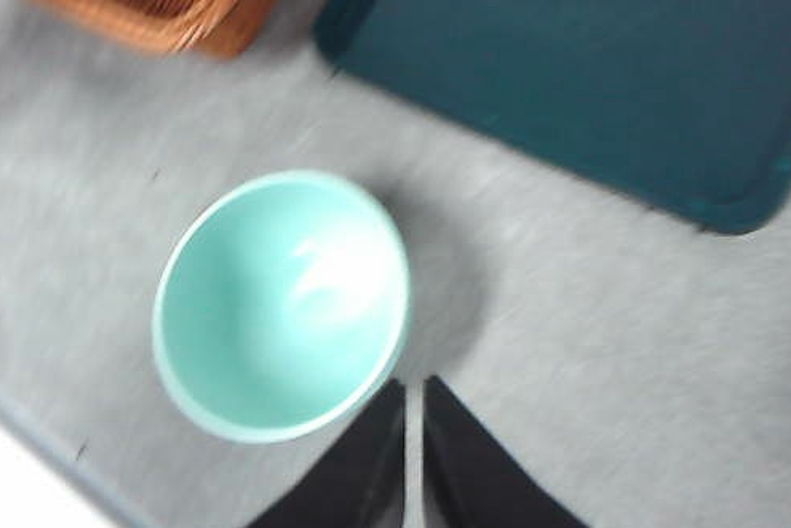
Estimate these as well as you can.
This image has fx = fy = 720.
How far do the arm's fingertips sit from the teal bowl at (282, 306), in centimeters? Roughly is fine. Return JSON.
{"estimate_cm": 26}
